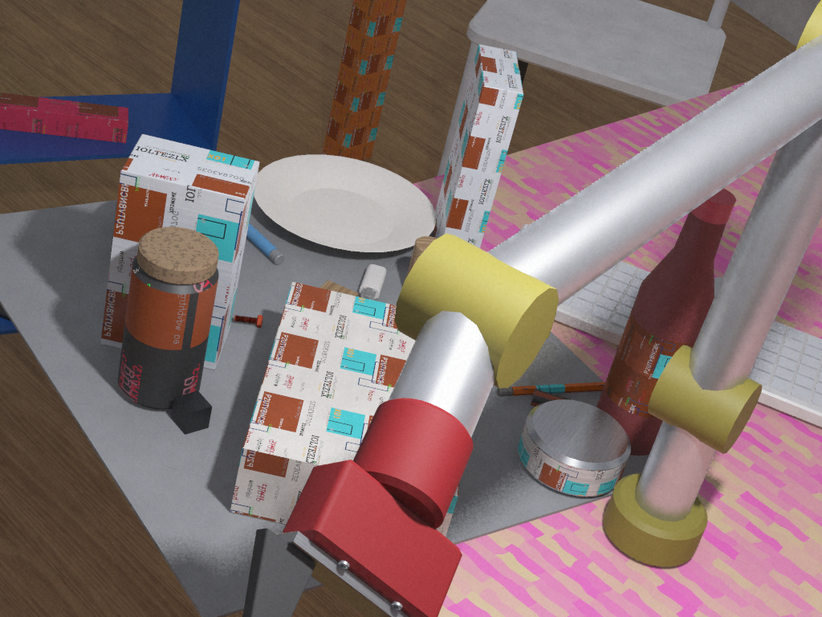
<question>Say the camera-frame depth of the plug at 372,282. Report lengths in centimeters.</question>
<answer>128.1</answer>
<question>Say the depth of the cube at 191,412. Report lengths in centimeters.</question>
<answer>106.2</answer>
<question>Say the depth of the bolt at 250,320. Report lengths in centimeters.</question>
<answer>120.2</answer>
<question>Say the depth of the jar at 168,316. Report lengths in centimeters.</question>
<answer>103.5</answer>
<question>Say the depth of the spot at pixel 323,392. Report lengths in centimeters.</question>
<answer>105.0</answer>
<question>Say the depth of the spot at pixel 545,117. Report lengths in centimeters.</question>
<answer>339.5</answer>
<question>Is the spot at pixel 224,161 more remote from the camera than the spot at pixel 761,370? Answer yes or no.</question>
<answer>No.</answer>
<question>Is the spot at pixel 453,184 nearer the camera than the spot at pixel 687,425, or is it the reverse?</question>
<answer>spot at pixel 687,425</answer>
